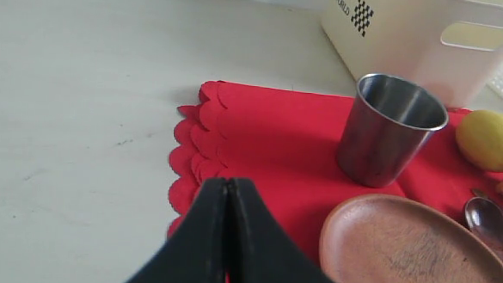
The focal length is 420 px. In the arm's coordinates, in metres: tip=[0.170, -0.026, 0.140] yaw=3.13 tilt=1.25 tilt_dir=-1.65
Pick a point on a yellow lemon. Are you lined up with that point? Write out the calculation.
Yellow lemon: at (479, 134)
Spot straight below the gripper: below the picture
Offset right in the picture ≈ 0.275 m
Offset up in the picture ≈ 0.223 m
Picture right, in the arm's axes = (cos(yaw), sin(yaw)) = (cos(3.13), sin(3.13)) = (-1.000, 0.012)
Picture up, in the arm's axes = (-sin(yaw), cos(yaw)) = (-0.012, -1.000)
Move = offset right * picture right + offset up * picture up = 0.275 * (-1.000, 0.012) + 0.223 * (-0.012, -1.000) = (-0.278, -0.220) m
Goal = tip + move = (0.170, -0.026) + (-0.278, -0.220) = (-0.108, -0.246) m
Distance to move = sqrt((-0.278)^2 + (-0.220)^2) = 0.355 m
Lined up (within 0.02 m)? 0.355 >= 0.02, so no
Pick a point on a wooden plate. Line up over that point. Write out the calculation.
Wooden plate: at (391, 250)
Spot straight below the gripper: below the picture
Offset right in the picture ≈ 0.153 m
Offset up in the picture ≈ 0.097 m
Picture right, in the arm's axes = (cos(yaw), sin(yaw)) = (cos(3.13), sin(3.13)) = (-1.000, 0.012)
Picture up, in the arm's axes = (-sin(yaw), cos(yaw)) = (-0.012, -1.000)
Move = offset right * picture right + offset up * picture up = 0.153 * (-1.000, 0.012) + 0.097 * (-0.012, -1.000) = (-0.154, -0.095) m
Goal = tip + move = (0.170, -0.026) + (-0.154, -0.095) = (0.016, -0.121) m
Distance to move = sqrt((-0.154)^2 + (-0.095)^2) = 0.181 m
Lined up to begin with (within 0.02 m)? 0.181 >= 0.02, so no
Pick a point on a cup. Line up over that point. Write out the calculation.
Cup: at (401, 106)
Spot straight below the gripper: below the picture
Offset right in the picture ≈ 0.178 m
Offset up in the picture ≈ 0.211 m
Picture right, in the arm's axes = (cos(yaw), sin(yaw)) = (cos(3.13), sin(3.13)) = (-1.000, 0.012)
Picture up, in the arm's axes = (-sin(yaw), cos(yaw)) = (-0.012, -1.000)
Move = offset right * picture right + offset up * picture up = 0.178 * (-1.000, 0.012) + 0.211 * (-0.012, -1.000) = (-0.181, -0.209) m
Goal = tip + move = (0.170, -0.026) + (-0.181, -0.209) = (-0.011, -0.235) m
Distance to move = sqrt((-0.181)^2 + (-0.209)^2) = 0.276 m
Lined up to begin with (within 0.02 m)? 0.276 >= 0.02, so no
